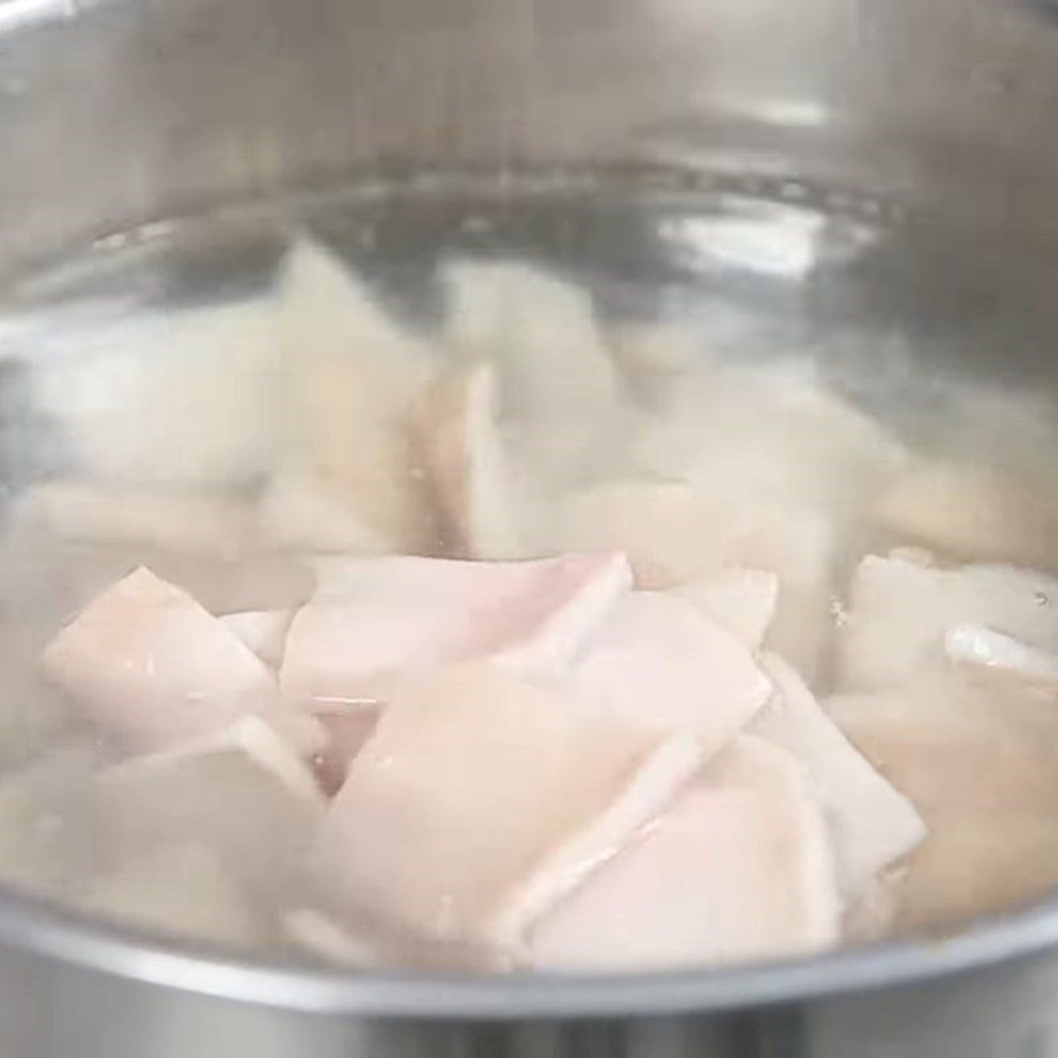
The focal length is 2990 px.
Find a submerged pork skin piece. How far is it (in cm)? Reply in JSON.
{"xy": [487, 807], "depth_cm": 43.7}
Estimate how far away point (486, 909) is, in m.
0.424
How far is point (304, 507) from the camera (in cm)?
56.0
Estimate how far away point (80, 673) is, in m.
0.488
